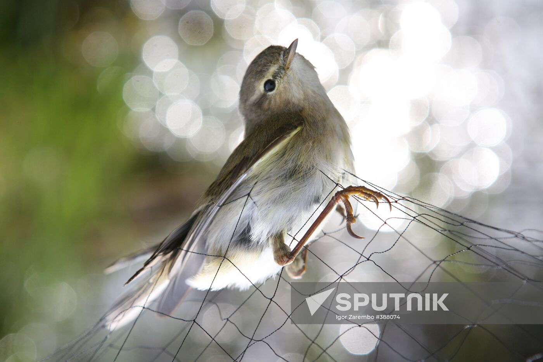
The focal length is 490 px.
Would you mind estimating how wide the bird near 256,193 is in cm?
3.7

